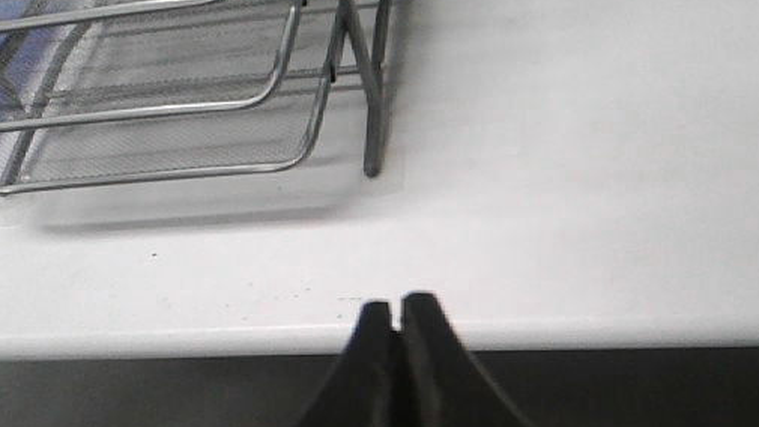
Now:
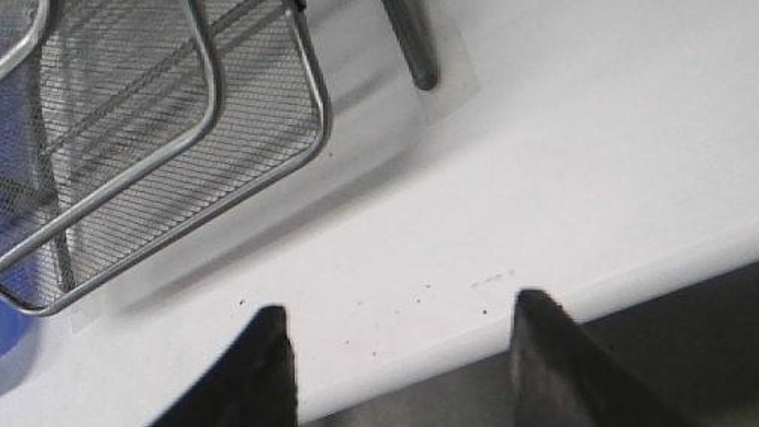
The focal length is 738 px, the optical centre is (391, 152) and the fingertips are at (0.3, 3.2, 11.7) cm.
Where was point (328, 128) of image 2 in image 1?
[305, 156]
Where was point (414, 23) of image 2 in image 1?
[379, 137]
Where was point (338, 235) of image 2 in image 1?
[259, 237]
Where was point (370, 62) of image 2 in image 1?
[338, 147]
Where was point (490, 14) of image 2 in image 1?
[429, 154]
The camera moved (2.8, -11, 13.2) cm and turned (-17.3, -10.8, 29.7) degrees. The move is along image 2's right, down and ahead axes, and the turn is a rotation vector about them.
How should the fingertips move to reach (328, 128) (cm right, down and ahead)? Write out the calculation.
In image 1: (305, 156)
Lens distortion: small
Corrected for the turn = (305, 156) rotated by (17.3, 10.8, -29.7) degrees = (394, -55)
Parallax in y = -55 - 128 = -183 px
Pixels from centre = -55 - 152 = -207 px
Depth = (focal length · move down - pixels from centre · move ahead) / parallax = (738 · (-11) - (-207) · 13.2) / (-183) = (-8118 - (-2732.4)) / (-183) = -5385.6 / (-183) = 29.4 cm
Right of the camera = (x - centre x) · depth / focal length = (328 - 391) · 29.4 / 738 = -2.5 cm
Down from the camera = (y - centre y) · depth / focal length = (128 - 152) · 29.4 / 738 = -1.0 cm
From the fingertips = (right, down, depth) - fingertips = (-2.5, -1.0, 29.4) - (0.3, 3.2, 11.7) = (-2.8, -4.2, 17.7) cm
Between the fingers? no
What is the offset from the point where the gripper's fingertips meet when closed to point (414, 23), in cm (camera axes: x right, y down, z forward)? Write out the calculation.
In image 1: (379, 137)
Lens distortion: small
Corrected for the turn = (379, 137) rotated by (17.3, 10.8, -29.7) degrees = (451, -115)
Parallax in y = -115 - 23 = -138 px
Pixels from centre = -115 - 152 = -267 px
Depth = (focal length · move down - pixels from centre · move ahead) / parallax = (738 · (-11) - (-267) · 13.2) / (-138) = (-8118 - (-3524.4)) / (-138) = -4593.6 / (-138) = 33.3 cm
Right of the camera = (x - centre x) · depth / focal length = (414 - 391) · 33.3 / 738 = 1.0 cm
Down from the camera = (y - centre y) · depth / focal length = (23 - 152) · 33.3 / 738 = -5.8 cm
From the fingertips = (right, down, depth) - fingertips = (1.0, -5.8, 33.3) - (0.3, 3.2, 11.7) = (0.7, -9.0, 21.6) cm
Between the fingers? no
